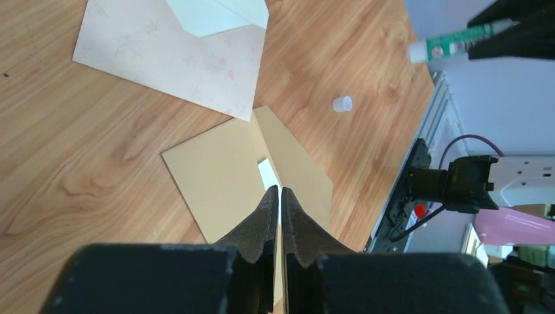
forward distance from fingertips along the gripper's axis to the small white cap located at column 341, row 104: 9.0 inches
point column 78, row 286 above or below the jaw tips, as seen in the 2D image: Below
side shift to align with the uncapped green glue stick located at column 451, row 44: 5.6 inches right
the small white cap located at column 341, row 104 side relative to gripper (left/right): Right
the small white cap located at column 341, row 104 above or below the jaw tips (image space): Above
